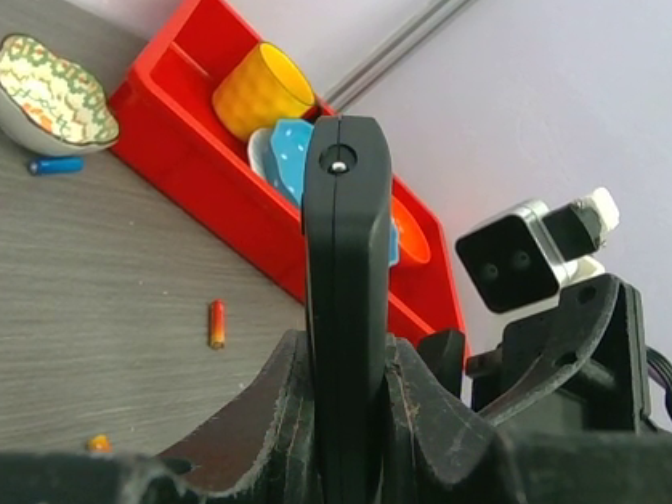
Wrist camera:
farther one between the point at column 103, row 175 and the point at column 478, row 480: point at column 103, row 175
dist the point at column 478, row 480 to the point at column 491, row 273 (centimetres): 25.7
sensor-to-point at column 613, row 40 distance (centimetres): 77.7
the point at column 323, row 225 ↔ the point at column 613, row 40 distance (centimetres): 81.2
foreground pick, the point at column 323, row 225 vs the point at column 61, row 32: point at column 323, row 225
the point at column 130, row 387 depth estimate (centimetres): 40.0
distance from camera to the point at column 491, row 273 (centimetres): 28.9
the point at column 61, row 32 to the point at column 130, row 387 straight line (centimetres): 35.2
